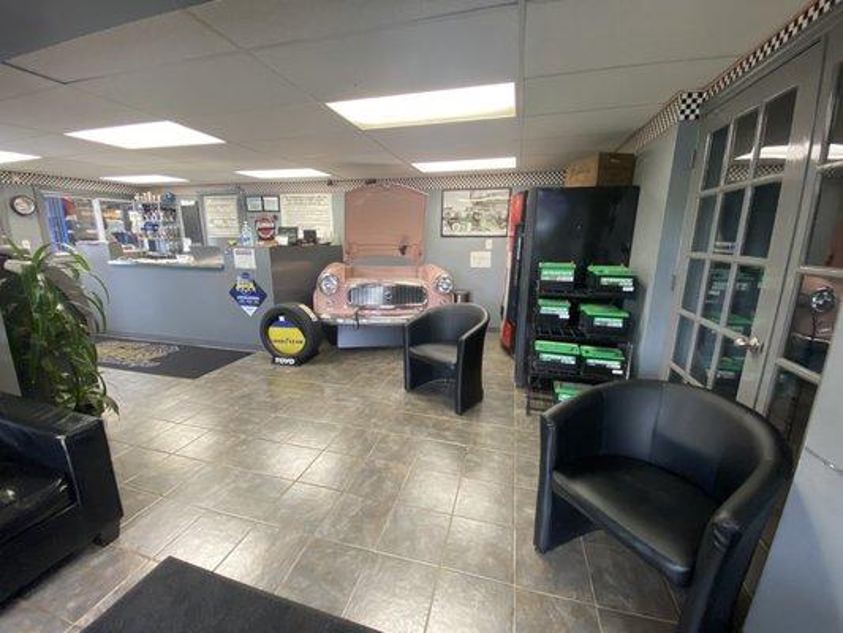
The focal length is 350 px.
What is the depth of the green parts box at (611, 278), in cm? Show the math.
Endpoints: (587, 276), (636, 281)
True span ≈ 35.3 cm
Span in pixels = √((636 - 587)² + (281 - 276)²) = 49 px
Distance from the camera = focal length · true span / span in pixels = 350 · 35.3 / 49 = 252.1 cm
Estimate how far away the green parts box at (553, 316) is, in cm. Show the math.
Endpoints: (536, 314), (570, 315)
True span ≈ 25.9 cm
Span in pixels = √((570 - 536)² + (315 - 314)²) = 34 px
Distance from the camera = focal length · true span / span in pixels = 350 · 25.9 / 34 = 266.6 cm
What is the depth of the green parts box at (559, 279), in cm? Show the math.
Endpoints: (537, 277), (576, 277)
True span ≈ 27.8 cm
Span in pixels = 576 - 537 = 39 px
Distance from the camera = focal length · true span / span in pixels = 350 · 27.8 / 39 = 249.5 cm
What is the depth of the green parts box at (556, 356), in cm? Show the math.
Endpoints: (533, 356), (579, 356)
True span ≈ 33.8 cm
Span in pixels = 579 - 533 = 46 px
Distance from the camera = focal length · true span / span in pixels = 350 · 33.8 / 46 = 257.2 cm
